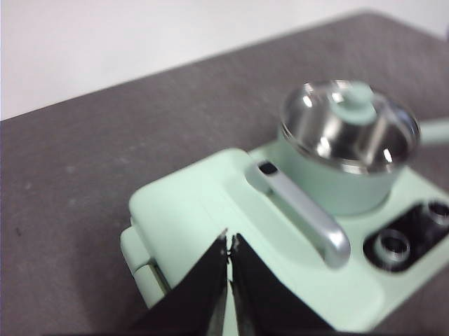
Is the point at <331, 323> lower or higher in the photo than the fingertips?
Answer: The point at <331, 323> is lower in the photo.
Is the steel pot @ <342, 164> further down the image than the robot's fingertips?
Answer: No.
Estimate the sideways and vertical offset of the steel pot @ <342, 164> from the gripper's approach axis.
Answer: It's 115 millimetres right and 40 millimetres down in the gripper's frame.
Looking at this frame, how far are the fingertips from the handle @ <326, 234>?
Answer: Around 196 millimetres, I'd say.
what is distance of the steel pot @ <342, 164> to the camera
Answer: 330 millimetres, roughly.
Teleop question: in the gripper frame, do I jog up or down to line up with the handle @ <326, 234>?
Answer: In gripper coordinates, the vertical direction toward the handle @ <326, 234> is down.
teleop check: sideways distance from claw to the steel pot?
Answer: Roughly 115 millimetres right.
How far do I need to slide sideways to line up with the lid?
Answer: Roughly 134 millimetres right.
